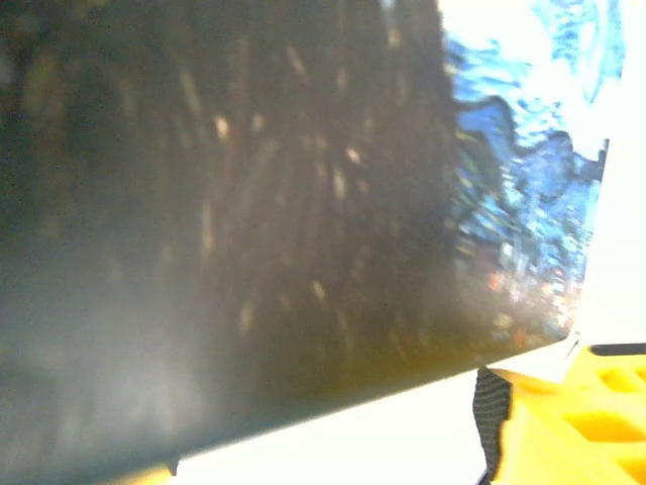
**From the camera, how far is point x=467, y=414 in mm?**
283mm

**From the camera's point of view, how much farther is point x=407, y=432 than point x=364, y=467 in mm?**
28mm

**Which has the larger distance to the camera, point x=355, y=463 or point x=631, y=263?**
Point x=631, y=263

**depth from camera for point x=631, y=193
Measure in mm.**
537mm

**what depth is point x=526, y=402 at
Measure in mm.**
72mm

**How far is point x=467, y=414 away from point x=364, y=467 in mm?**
130mm

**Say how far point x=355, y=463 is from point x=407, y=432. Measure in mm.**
46mm

